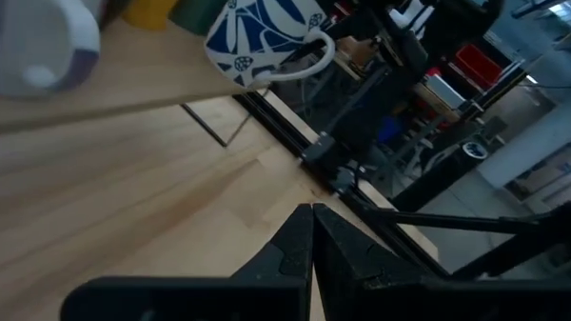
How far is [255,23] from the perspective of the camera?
1.045ft

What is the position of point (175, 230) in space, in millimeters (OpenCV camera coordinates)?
(-138, 87, 385)

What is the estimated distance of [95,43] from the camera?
6.56 inches

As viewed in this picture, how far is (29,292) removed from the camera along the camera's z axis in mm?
257

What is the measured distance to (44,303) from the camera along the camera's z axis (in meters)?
0.259

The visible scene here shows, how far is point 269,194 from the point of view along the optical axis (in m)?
0.550

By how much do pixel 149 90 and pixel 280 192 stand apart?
32.5 centimetres

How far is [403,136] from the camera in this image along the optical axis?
298.4 centimetres

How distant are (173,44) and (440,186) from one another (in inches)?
67.58

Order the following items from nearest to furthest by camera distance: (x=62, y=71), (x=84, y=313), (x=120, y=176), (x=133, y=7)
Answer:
(x=84, y=313) < (x=62, y=71) < (x=133, y=7) < (x=120, y=176)

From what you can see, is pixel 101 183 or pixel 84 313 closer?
pixel 84 313

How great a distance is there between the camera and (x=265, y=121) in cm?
72.4

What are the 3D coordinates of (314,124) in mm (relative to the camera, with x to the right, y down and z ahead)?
(312, -387, 3329)

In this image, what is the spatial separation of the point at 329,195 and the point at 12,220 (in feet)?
1.725

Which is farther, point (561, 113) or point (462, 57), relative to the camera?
point (561, 113)

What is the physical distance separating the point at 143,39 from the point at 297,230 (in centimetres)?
36.2

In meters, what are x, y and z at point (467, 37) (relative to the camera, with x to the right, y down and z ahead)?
(0.296, -0.200, 0.498)

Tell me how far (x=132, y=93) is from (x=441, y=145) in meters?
3.109

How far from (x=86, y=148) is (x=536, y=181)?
5.772 m

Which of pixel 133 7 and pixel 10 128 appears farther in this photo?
pixel 133 7

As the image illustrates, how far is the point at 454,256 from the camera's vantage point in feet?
9.795

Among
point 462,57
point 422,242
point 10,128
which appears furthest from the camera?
point 462,57

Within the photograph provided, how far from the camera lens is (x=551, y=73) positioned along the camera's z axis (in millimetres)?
4095
